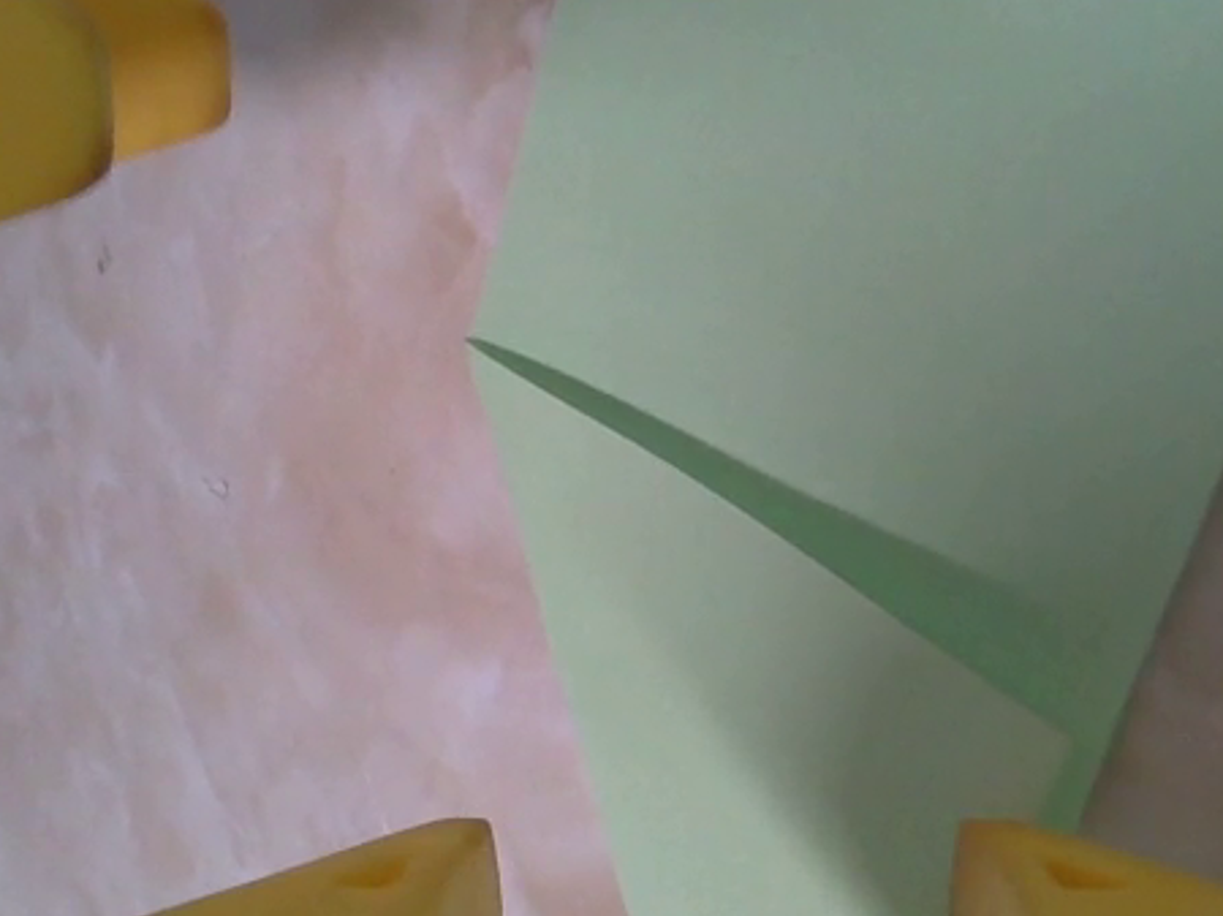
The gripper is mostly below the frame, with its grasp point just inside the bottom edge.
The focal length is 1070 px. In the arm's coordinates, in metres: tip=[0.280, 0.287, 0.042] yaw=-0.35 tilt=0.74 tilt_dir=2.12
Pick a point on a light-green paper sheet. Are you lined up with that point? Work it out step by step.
Light-green paper sheet: at (947, 126)
Going straight down, the gripper lands at: (888, 783)
Error right in the image: about 0.008 m
Error up in the image: about 0.071 m
Image right, in the arm's axes = (cos(yaw), sin(yaw)) = (cos(-0.35), sin(-0.35)) = (0.939, -0.343)
Image up, in the arm's axes = (-sin(yaw), cos(yaw)) = (0.343, 0.939)
Move = error right * image right + error up * image up = 0.008 * (0.939, -0.343) + 0.071 * (0.343, 0.939) = (0.032, 0.064) m
Target = tip + move = (0.280, 0.287) + (0.032, 0.064) = (0.312, 0.351) m
Distance to move = sqrt(0.032^2 + 0.064^2) = 0.072 m
Lined up (within 0.02 m)? 0.072 >= 0.02, so no
